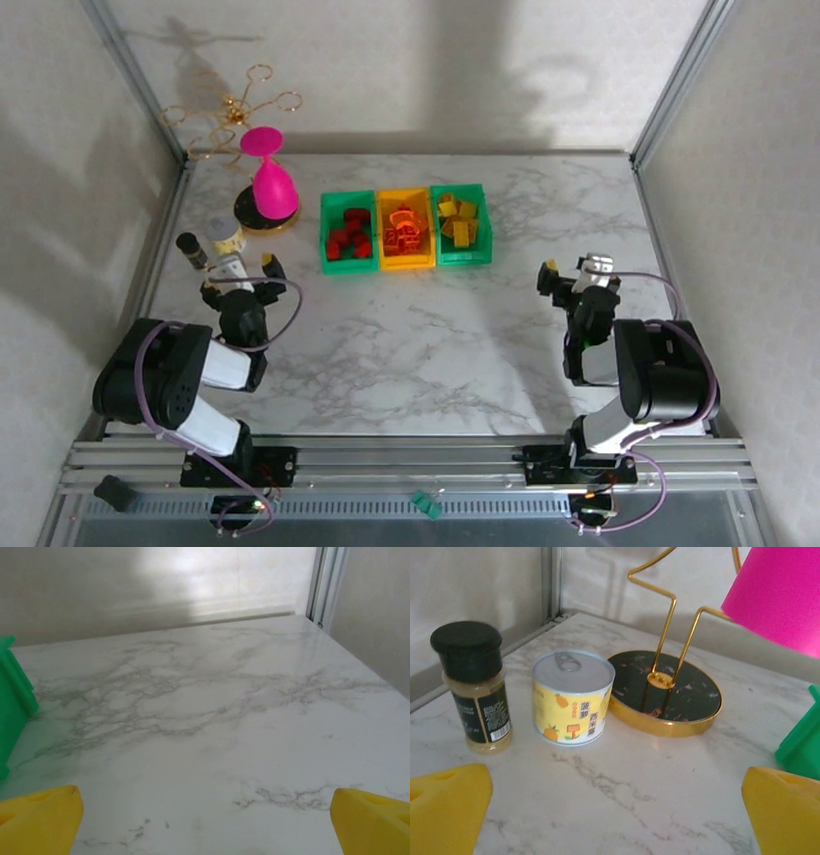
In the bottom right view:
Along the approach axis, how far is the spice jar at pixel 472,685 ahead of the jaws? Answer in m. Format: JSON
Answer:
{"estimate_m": 0.080}
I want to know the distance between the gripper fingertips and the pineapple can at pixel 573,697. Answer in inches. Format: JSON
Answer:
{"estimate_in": 4.6}
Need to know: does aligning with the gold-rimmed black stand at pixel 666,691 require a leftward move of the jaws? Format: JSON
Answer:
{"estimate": false}
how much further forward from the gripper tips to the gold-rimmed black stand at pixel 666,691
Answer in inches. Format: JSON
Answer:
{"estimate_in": 7.7}
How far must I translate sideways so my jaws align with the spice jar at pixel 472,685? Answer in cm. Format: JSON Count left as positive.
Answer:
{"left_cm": 9.7}
